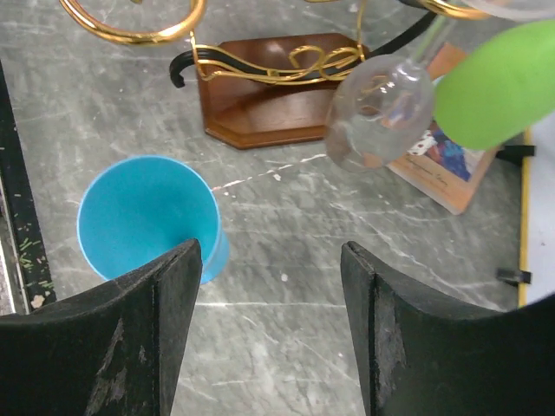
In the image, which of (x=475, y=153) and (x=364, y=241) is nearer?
(x=364, y=241)

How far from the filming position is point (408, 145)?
0.236 m

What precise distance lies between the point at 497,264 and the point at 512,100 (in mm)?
218

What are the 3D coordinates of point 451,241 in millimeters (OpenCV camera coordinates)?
(193, 41, 392)

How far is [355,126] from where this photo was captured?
9.06 inches

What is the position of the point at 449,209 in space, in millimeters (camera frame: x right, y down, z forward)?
(192, 4, 393)

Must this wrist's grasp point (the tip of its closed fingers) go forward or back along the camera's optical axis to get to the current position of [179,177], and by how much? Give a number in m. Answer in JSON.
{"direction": "forward", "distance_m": 0.080}

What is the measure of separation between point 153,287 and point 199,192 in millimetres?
149

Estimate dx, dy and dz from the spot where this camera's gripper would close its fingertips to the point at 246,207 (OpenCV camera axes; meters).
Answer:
(-0.038, -0.015, 0.227)

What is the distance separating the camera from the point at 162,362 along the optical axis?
3.87 inches

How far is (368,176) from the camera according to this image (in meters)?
0.400

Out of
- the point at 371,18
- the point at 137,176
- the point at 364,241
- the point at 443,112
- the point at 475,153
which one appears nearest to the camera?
the point at 137,176

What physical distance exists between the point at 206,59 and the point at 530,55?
0.844 ft

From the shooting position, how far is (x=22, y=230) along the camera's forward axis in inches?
13.82

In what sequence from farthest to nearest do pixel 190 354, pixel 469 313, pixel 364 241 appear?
pixel 364 241, pixel 190 354, pixel 469 313

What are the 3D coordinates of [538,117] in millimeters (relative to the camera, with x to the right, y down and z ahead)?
(199, -69, 263)

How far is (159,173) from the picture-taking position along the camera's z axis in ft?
0.741

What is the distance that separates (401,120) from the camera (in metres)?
0.218

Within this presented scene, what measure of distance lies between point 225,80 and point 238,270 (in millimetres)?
215

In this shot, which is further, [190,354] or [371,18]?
[371,18]

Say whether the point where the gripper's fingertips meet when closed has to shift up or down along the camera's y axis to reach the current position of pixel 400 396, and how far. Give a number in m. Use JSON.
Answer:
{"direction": "down", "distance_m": 0.030}

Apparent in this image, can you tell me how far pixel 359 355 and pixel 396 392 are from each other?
0.118ft

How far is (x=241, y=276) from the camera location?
1.182 feet

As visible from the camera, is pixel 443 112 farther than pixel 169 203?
Yes

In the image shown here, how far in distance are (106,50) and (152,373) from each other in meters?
0.425

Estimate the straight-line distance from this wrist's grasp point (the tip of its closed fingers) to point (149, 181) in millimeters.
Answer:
126

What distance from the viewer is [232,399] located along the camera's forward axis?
1.092 ft
